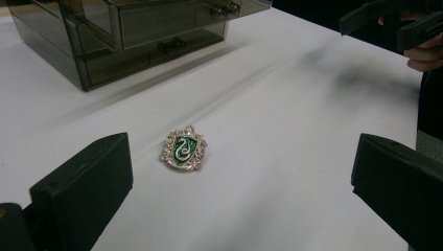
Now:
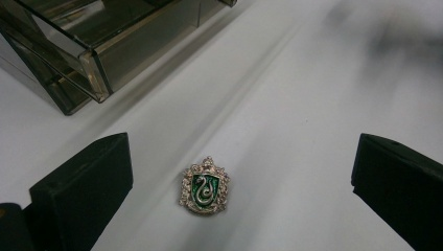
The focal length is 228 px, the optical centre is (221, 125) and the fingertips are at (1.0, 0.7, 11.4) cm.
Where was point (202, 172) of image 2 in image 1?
[184, 135]
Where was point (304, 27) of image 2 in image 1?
[285, 62]
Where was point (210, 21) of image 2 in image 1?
[209, 50]
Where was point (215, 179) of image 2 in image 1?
[194, 142]
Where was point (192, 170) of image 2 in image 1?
[176, 134]
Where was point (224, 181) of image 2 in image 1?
[201, 145]
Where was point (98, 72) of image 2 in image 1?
[118, 24]
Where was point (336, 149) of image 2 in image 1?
[306, 143]
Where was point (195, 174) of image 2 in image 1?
[178, 136]
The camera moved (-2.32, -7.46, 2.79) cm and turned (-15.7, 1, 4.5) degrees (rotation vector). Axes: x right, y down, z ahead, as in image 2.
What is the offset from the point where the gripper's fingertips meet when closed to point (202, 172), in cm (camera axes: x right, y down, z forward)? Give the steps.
In image 1: (184, 135)
Lens distortion: small
Without the rotation = (184, 135) rotated by (15.7, -1, -4.5) degrees = (177, 75)
Parallax in y = 75 − 172 = -97 px
Pixels from centre = 75 − 125 = -50 px
Depth = (focal length × move down − pixels from centre × move ahead) ÷ parallax = (228 × (-7.46) − (-50) × 2.79) ÷ (-97) = (-1700.88 − (-139.5)) ÷ (-97) = -1561.38 ÷ (-97) = 16.1 cm
Right of the camera = (x − centre x) × depth ÷ focal length = (202 − 221) × 16.1 ÷ 228 = -1.3 cm
Down from the camera = (y − centre y) × depth ÷ focal length = (172 − 125) × 16.1 ÷ 228 = 3.3 cm
From the fingertips = (right, down, depth) − fingertips = (-1.3, 3.3, 16.1) − (1.0, 0.7, 11.4) = (-2.3, 2.6, 4.7) cm
Is that point where the fingertips would close? no
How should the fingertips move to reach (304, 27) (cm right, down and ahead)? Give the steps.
In image 1: (285, 62)
Lens distortion: small
Without the rotation = (285, 62) rotated by (15.7, -1, -4.5) degrees = (280, -18)
Parallax in y = -18 − 27 = -45 px
Pixels from centre = -18 − 125 = -143 px
Depth = (focal length × move down − pixels from centre × move ahead) ÷ parallax = (228 × (-7.46) − (-143) × 2.79) ÷ (-45) = (-1700.88 − (-398.97)) ÷ (-45) = -1301.91 ÷ (-45) = 28.9 cm
Right of the camera = (x − centre x) × depth ÷ focal length = (304 − 221) × 28.9 ÷ 228 = 10.5 cm
Down from the camera = (y − centre y) × depth ÷ focal length = (27 − 125) × 28.9 ÷ 228 = -12.4 cm
From the fingertips = (right, down, depth) − fingertips = (10.5, -12.4, 28.9) − (1.0, 0.7, 11.4) = (9.5, -13.1, 17.5) cm
Is that point where the fingertips would close? no
